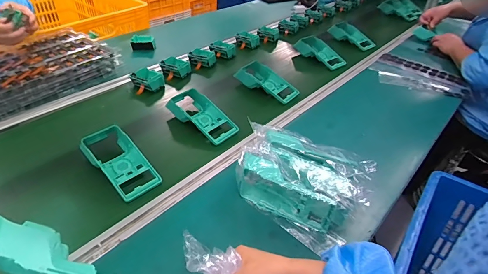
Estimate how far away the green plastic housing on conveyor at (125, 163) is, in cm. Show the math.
Endpoints: (95, 132), (144, 193)
True size ≈ 15.6 cm
Size in pixels = √((144 − 95)² + (193 − 132)²) = 78 px
Focal length ≈ 320 px
Distance from the camera = focal length × true size / size in pixels = 320 × 15.6 / 78 = 64.0 cm
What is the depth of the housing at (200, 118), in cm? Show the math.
Endpoints: (177, 94), (226, 140)
True size ≈ 16.2 cm
Size in pixels = √((226 − 177)² + (140 − 94)²) = 67 px
Distance from the camera = focal length × true size / size in pixels = 320 × 16.2 / 67 = 77.4 cm
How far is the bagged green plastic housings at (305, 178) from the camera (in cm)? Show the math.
Endpoints: (235, 168), (365, 214)
True size ≈ 25.9 cm
Size in pixels = √((365 − 235)² + (214 − 168)²) = 138 px
Distance from the camera = focal length × true size / size in pixels = 320 × 25.9 / 138 = 60.1 cm
